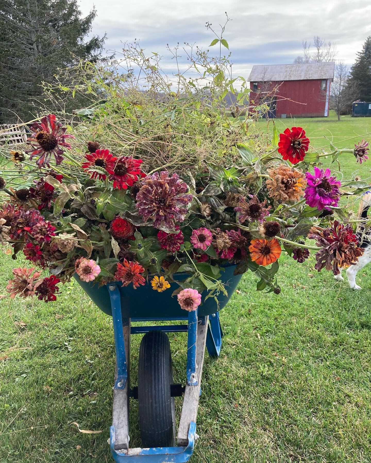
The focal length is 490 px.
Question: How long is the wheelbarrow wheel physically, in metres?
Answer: approx. 0.37 m

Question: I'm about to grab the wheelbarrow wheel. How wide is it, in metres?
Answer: approx. 0.10 m

